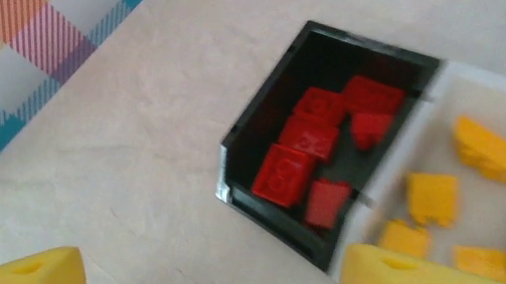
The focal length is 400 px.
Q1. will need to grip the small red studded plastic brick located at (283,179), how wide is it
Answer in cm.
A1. 4.2 centimetres.

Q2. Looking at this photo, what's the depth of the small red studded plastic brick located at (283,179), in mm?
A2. 340 millimetres.

